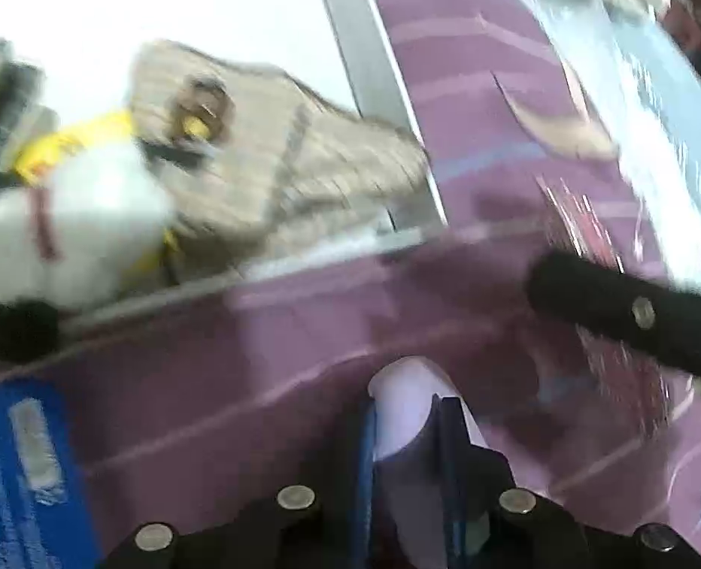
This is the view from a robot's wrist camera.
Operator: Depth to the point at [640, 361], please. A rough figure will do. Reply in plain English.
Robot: The point at [640, 361] appears at a camera distance of 106 mm.
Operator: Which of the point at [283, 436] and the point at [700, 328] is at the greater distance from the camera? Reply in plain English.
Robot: Between the point at [283, 436] and the point at [700, 328], the one lying at greater depth is the point at [283, 436].
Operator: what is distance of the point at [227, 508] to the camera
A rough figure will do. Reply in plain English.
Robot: The estimated depth of the point at [227, 508] from the camera is 135 mm.
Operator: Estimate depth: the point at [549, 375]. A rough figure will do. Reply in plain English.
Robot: In this image, the depth of the point at [549, 375] is roughly 194 mm.
